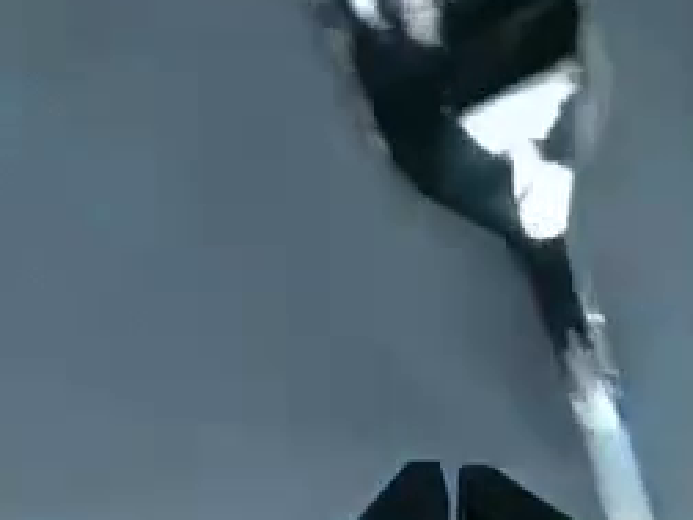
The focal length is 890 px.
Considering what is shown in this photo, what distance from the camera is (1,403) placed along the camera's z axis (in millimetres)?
109

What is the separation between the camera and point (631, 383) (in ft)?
0.404

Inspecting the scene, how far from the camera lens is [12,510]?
113 millimetres

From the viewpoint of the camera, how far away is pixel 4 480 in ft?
0.366

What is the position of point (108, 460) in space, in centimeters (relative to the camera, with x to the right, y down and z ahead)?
(-3.0, 2.6, 11.3)

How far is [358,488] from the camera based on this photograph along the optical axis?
4.71 inches

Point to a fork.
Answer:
[499,100]

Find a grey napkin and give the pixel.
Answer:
[45,210]

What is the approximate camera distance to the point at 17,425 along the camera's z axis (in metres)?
0.110

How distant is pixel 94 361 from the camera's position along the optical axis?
10.9cm

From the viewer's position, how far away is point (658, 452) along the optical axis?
0.418 ft
